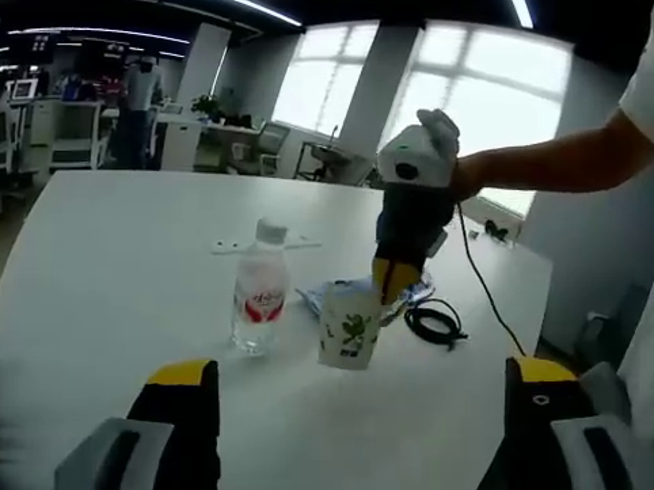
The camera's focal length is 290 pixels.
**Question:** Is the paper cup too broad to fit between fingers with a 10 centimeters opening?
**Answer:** nope

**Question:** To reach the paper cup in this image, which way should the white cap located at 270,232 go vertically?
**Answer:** down

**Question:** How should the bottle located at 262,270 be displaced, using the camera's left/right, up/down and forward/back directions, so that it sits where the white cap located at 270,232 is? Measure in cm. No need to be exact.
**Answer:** 1 centimeter right, 4 centimeters up, 1 centimeter back

